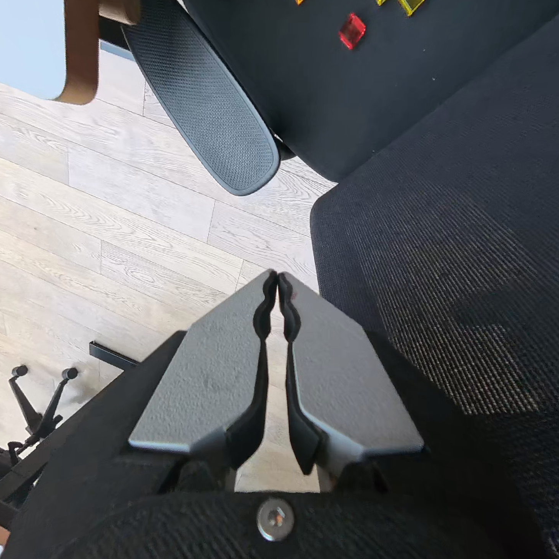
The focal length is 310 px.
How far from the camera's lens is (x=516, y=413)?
4.28 inches

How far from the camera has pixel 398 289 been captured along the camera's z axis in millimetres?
180

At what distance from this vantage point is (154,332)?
1.392 m

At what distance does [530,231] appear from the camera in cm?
14.1

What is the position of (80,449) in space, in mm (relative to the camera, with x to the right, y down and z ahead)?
(-41, 35, 61)

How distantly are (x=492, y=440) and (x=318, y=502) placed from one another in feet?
0.314

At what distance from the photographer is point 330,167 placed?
1.729 ft

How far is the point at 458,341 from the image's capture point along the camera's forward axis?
13.1 centimetres

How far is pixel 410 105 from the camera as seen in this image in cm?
47.8

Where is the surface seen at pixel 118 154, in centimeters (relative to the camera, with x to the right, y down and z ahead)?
(-56.6, -42.8, 113.2)

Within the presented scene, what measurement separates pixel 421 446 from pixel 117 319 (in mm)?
1581

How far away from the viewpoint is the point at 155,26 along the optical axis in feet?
1.210

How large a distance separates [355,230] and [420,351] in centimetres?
13.5

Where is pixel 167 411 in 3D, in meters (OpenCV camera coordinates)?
(-0.026, 0.031, 0.069)

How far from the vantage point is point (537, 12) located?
16.05 inches

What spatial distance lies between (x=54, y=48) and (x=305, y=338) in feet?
0.998

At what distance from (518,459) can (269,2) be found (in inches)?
22.76

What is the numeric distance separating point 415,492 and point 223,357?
5.4 centimetres
